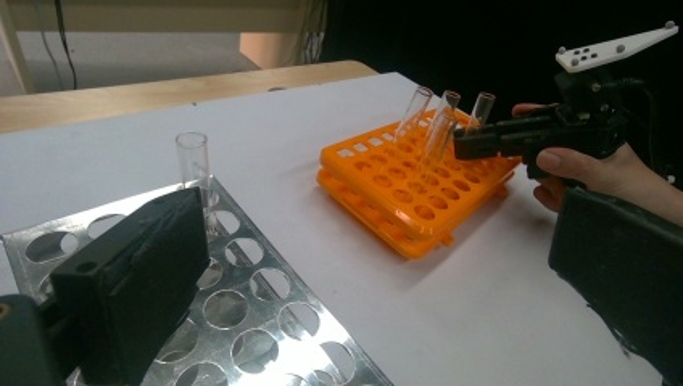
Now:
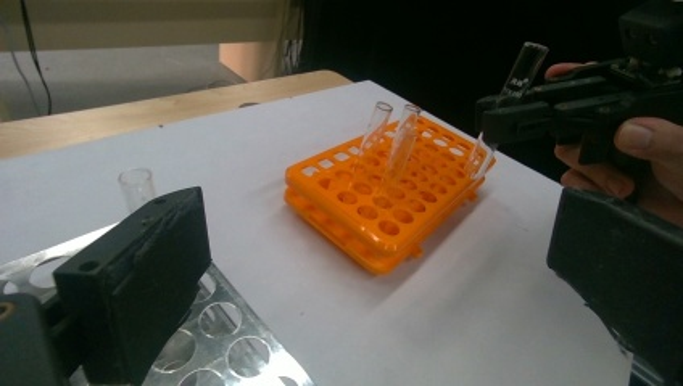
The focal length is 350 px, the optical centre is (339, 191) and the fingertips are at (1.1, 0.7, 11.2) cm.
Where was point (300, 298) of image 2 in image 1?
[333, 277]
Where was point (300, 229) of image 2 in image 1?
[332, 210]
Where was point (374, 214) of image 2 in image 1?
[409, 198]
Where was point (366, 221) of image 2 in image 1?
[402, 204]
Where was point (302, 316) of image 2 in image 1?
[334, 294]
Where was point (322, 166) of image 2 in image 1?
[357, 149]
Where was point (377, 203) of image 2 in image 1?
[412, 188]
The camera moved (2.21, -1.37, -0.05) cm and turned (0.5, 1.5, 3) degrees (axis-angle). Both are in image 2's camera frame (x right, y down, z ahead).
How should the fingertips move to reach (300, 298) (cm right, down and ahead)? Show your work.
Same point in image 1: (333, 277)
Lens distortion: small
Corrected for the turn = (333, 277) rotated by (-0.5, -1.5, -3) degrees = (328, 281)
Shift in x = 328 - 300 = 28 px
Pixels from centre = 328 - 339 = -11 px
Depth = (focal length · move right - pixels from centre · move ahead) / shift = (350 · 2.21 - (-11) · (-0.05)) / 28 = (773.5 - 0.55) / 28 = 772.95 / 28 = 27.6 cm
Right of the camera = (x - centre x) · depth / focal length = (300 - 339) · 27.6 / 350 = -3.1 cm
Down from the camera = (y - centre y) · depth / focal length = (298 - 191) · 27.6 / 350 = 8.4 cm
From the fingertips = (right, down, depth) - fingertips = (-3.1, 8.4, 27.6) - (1.1, 0.7, 11.2) = (-4.2, 7.7, 16.4) cm
If I closed now, would that point be between the fingertips? no
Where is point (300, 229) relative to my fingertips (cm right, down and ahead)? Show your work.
Same point in image 1: (332, 210)
Lens distortion: small
Corrected for the turn = (332, 210) rotated by (-0.5, -1.5, -3) degrees = (324, 214)
Shift in x = 324 - 300 = 24 px
Pixels from centre = 324 - 339 = -15 px
Depth = (focal length · move right - pixels from centre · move ahead) / shift = (350 · 2.21 - (-15) · (-0.05)) / 24 = (773.5 - 0.75) / 24 = 772.75 / 24 = 32.2 cm
Right of the camera = (x - centre x) · depth / focal length = (300 - 339) · 32.2 / 350 = -3.6 cm
Down from the camera = (y - centre y) · depth / focal length = (229 - 191) · 32.2 / 350 = 3.5 cm
From the fingertips = (right, down, depth) - fingertips = (-3.6, 3.5, 32.2) - (1.1, 0.7, 11.2) = (-4.7, 2.8, 21.0) cm
If I closed now, would that point be between the fingertips? no
